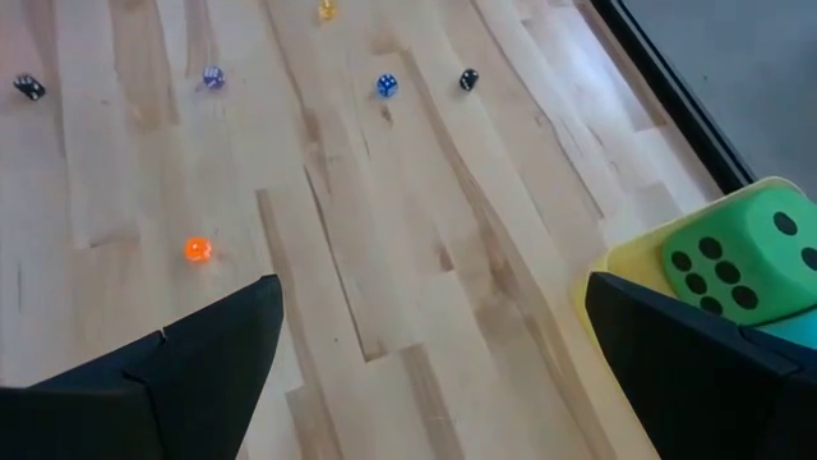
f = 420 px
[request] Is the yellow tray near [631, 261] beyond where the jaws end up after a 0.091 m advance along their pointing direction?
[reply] yep
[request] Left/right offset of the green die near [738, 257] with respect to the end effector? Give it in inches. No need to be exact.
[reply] 8 in to the right
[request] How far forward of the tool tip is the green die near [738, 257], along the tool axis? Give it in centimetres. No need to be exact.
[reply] approximately 16 cm
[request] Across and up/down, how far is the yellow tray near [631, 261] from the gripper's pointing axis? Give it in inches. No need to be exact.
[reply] 7 in to the right; 4 in down
